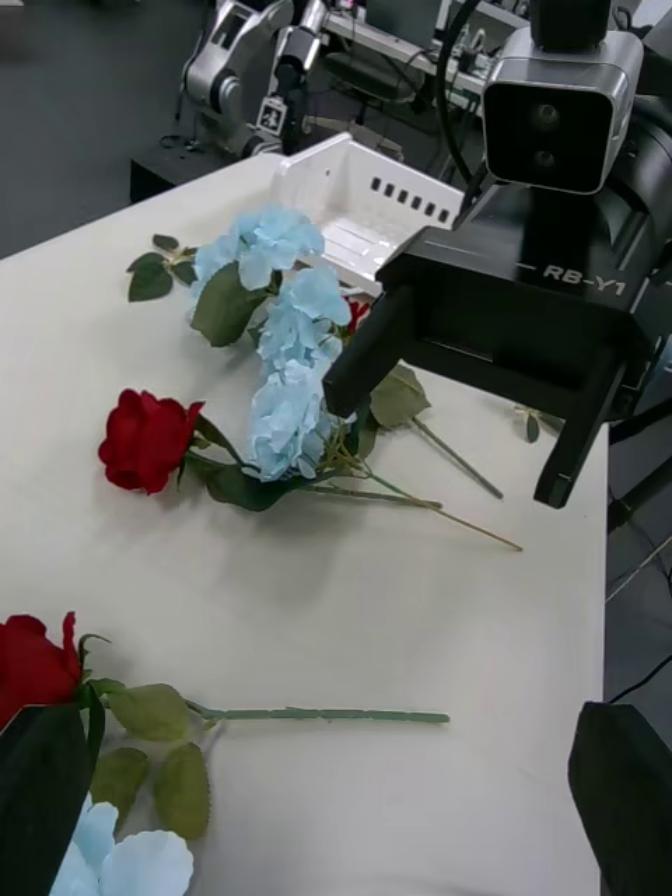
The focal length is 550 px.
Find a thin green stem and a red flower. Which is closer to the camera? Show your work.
Thin green stem: pixel (294, 714), depth ≈ 36.8 cm
Red flower: pixel (143, 440), depth ≈ 41.4 cm
Compare the depths: 36.8 < 41.4
Answer: thin green stem
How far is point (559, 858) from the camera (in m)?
0.35
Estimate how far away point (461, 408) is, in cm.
66.6
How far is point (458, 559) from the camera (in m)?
0.50
